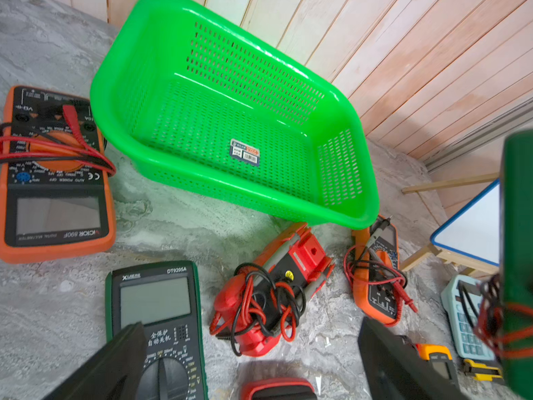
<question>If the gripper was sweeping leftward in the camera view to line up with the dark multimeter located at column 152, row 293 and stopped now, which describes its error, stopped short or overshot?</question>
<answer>stopped short</answer>
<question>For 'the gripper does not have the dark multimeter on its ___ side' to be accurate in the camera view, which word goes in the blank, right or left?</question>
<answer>right</answer>
